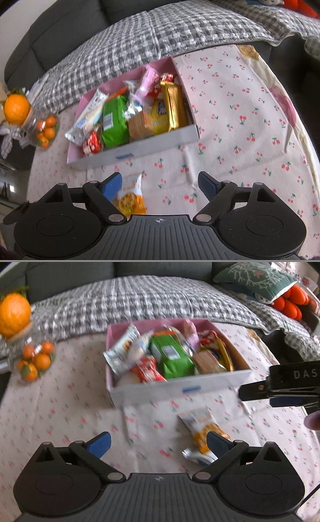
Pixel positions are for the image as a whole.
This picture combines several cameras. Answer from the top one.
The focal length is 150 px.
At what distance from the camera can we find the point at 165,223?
0.055 meters

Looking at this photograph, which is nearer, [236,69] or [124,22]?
[236,69]

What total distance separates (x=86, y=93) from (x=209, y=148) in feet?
1.058

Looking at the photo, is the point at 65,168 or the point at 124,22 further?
the point at 124,22

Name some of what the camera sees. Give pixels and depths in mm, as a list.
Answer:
- matt cherry-print cloth (236,111): 228 mm
- gold packet (174,105): 229 mm
- green packet (114,122): 248 mm
- pink-lined cardboard box (138,154): 240 mm

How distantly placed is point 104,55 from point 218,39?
12.52 inches

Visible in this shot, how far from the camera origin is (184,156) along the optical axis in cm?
22.5

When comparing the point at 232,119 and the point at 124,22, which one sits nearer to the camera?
the point at 232,119

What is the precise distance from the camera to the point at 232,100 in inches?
9.45

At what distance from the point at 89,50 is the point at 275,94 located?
59.7 centimetres

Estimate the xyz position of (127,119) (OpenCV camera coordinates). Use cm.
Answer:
(-5.7, -3.3, 25.6)

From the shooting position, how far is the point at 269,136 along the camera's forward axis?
0.187 meters

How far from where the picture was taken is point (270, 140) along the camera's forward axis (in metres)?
0.184

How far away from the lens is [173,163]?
8.90 inches

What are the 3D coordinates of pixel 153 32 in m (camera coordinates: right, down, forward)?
(-0.018, -0.286, 0.333)

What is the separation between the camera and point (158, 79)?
0.881 ft

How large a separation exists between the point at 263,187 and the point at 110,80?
35.7 cm

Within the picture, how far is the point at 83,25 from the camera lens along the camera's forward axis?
579 millimetres
